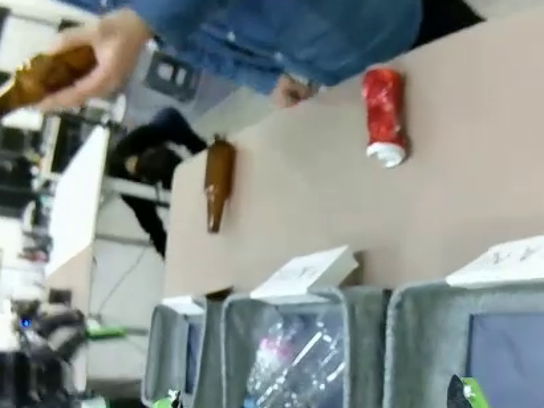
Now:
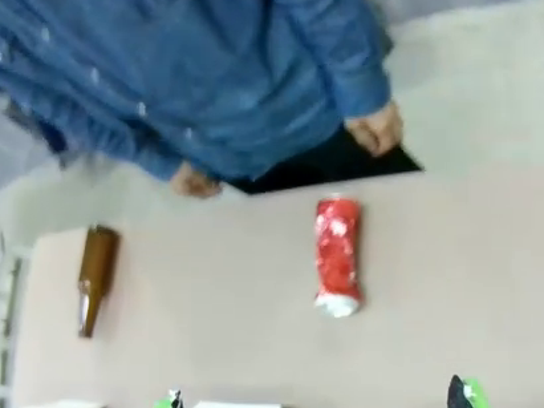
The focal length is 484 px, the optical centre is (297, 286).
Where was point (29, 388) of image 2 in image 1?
[176, 288]
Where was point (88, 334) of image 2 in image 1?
[216, 229]
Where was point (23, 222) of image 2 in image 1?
hidden
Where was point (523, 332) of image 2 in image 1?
[536, 149]
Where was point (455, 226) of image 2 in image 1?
[474, 74]
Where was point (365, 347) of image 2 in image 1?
[414, 187]
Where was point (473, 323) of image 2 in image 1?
[494, 149]
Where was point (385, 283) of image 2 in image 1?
[425, 132]
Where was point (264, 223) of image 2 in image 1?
[336, 108]
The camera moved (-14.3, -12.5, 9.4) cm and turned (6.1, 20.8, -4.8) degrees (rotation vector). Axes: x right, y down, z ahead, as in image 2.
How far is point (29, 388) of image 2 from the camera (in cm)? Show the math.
Same point in image 1: (176, 288)
Lens distortion: too large to triangulate
Depth ≈ 85.5 cm
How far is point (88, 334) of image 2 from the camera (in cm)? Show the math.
Same point in image 1: (216, 229)
Lens distortion: too large to triangulate
Depth ≈ 75.0 cm
